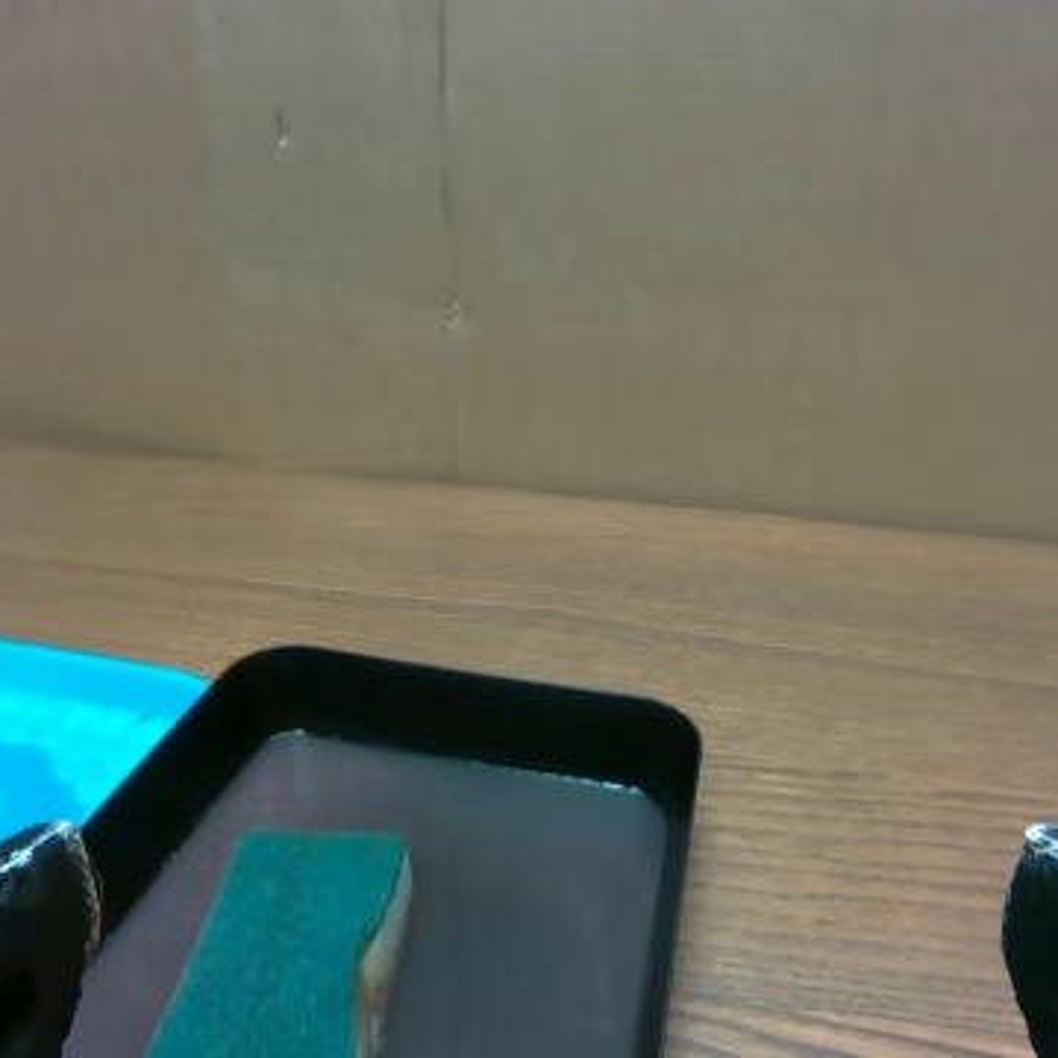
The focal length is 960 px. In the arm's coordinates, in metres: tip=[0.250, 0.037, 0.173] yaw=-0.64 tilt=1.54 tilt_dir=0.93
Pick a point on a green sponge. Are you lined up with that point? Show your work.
Green sponge: pixel (289, 980)
Where the gripper would land if it went straight down: below the image
Gap right in the image ≈ -0.065 m
Gap up in the image ≈ 0.107 m
Image right, in the arm's axes = (cos(yaw), sin(yaw)) = (cos(-0.64), sin(-0.64)) = (0.802, -0.597)
Image up, in the arm's axes = (-sin(yaw), cos(yaw)) = (0.597, 0.802)
Move = gap right × image right + gap up × image up = -0.065 × (0.802, -0.597) + 0.107 × (0.597, 0.802) = (0.012, 0.125) m
Target = tip + move = (0.250, 0.037) + (0.012, 0.125) = (0.262, 0.162) m
Length of the move = √(0.012² + 0.125²) = 0.126 m
Lined up (within 0.02 m)? 0.126 ≥ 0.02, so no
